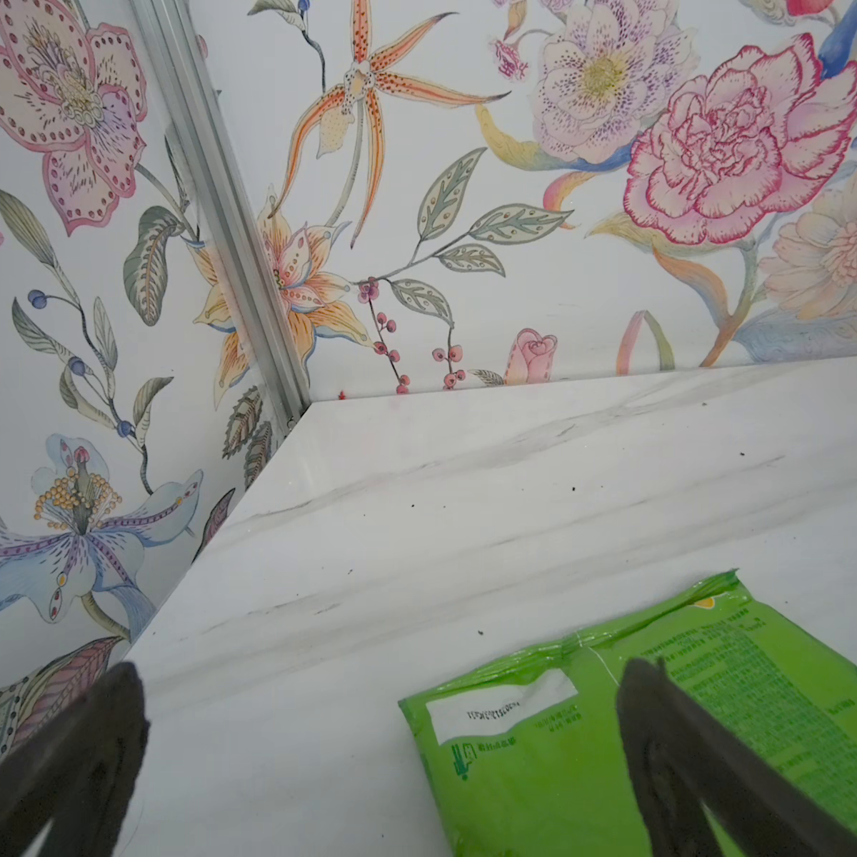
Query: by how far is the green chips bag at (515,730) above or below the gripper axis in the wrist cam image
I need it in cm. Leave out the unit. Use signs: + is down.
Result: 10.7
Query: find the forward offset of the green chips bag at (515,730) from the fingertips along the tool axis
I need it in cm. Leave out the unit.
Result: 5.9
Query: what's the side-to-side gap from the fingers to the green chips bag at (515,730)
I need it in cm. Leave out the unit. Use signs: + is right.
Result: 5.4
